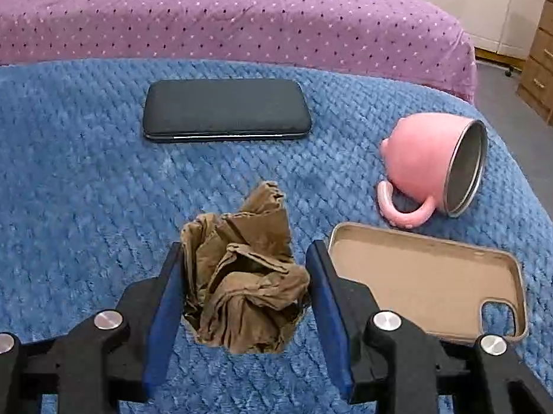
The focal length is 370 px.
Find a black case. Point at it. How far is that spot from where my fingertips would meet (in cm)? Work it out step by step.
Where the fingertips would meet: pixel (245, 258), depth ~ 13.1 cm
Black case: pixel (226, 110), depth ~ 33.2 cm
Forward = object depth - fingertip depth = 33.2 - 13.1 = 20.1 cm
Right of the fingertips ~ -1.8 cm
Down from the fingertips ~ -8.3 cm
Straight-line distance = sqrt(forward**2 + right**2 + down**2) = sqrt(20.1**2 + (-1.8)**2 + (-8.3)**2) = 21.8 cm
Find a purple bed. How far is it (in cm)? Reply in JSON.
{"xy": [187, 11], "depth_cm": 87.8}
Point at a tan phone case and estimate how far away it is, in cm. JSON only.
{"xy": [431, 283], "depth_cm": 20.8}
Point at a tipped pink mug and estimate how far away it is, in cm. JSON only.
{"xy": [431, 159], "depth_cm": 23.7}
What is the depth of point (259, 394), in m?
0.16
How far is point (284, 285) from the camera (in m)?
0.10
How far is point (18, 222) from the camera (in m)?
0.23
